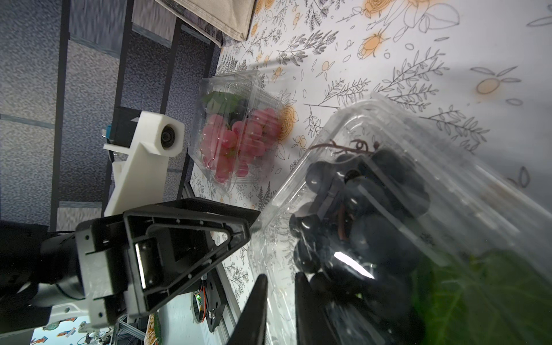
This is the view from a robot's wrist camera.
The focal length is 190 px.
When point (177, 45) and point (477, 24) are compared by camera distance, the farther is point (177, 45).
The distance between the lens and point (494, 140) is 0.102 meters.
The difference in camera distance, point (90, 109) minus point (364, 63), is 0.273 meters.
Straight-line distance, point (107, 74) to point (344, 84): 0.532 meters.
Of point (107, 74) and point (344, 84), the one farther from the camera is point (107, 74).
